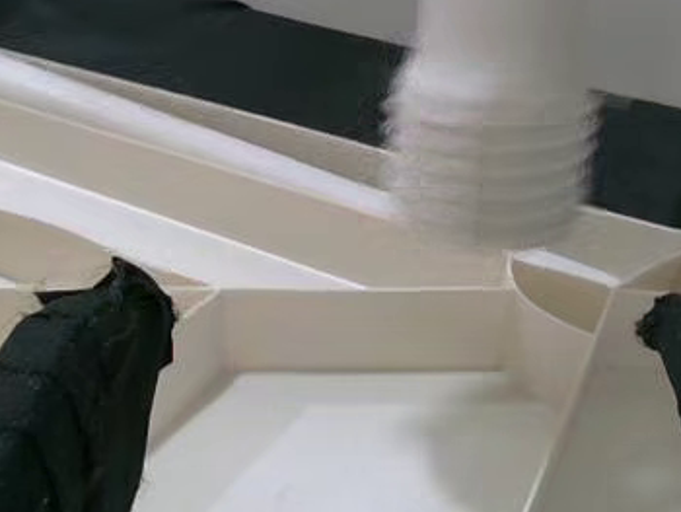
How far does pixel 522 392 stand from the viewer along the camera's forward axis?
247 millimetres

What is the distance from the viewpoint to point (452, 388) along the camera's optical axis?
24.5 centimetres

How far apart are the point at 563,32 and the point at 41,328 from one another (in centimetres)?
13.2

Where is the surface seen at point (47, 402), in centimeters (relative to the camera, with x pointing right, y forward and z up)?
(-2.6, 7.1, -1.3)

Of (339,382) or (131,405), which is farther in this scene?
(339,382)

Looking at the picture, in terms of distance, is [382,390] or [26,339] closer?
[26,339]

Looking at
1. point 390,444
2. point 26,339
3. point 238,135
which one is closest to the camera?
point 26,339

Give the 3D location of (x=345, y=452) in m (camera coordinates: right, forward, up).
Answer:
(0.002, 0.225, -0.055)

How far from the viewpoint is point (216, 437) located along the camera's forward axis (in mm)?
230

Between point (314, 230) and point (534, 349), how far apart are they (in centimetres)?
9.4

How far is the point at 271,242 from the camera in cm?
30.9

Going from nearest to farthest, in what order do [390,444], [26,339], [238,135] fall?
[26,339] < [390,444] < [238,135]

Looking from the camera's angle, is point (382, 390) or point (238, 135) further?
point (238, 135)

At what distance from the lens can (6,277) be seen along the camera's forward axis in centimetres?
29.0

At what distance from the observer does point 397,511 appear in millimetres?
208

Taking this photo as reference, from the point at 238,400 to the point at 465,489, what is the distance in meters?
0.07

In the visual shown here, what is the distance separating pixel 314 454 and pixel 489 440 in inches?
1.96

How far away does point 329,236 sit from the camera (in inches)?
11.69

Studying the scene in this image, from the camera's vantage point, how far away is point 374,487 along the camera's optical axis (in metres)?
0.21

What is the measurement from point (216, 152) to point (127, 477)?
0.25 meters

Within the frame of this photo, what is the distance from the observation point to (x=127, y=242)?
30.8cm

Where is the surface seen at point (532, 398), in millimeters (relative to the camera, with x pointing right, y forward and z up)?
(59, 245, -43)
